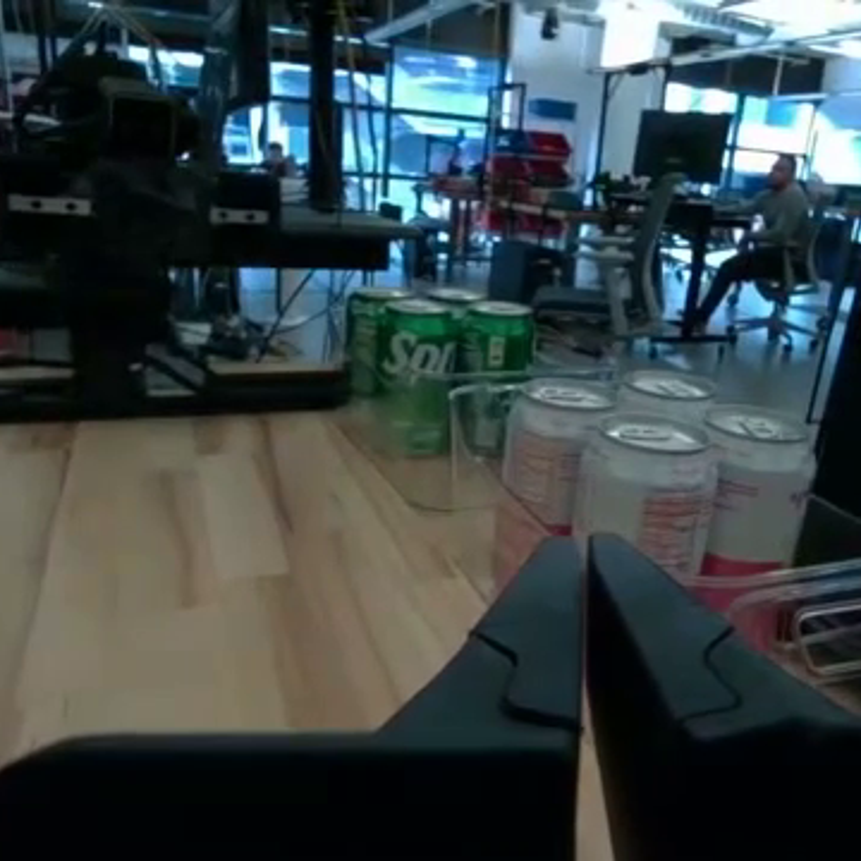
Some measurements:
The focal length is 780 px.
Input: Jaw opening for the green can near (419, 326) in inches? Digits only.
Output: 2.4
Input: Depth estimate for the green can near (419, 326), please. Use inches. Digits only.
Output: 24.5
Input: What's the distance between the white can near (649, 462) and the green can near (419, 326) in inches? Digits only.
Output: 12.3
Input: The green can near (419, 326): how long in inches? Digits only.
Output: 5.0
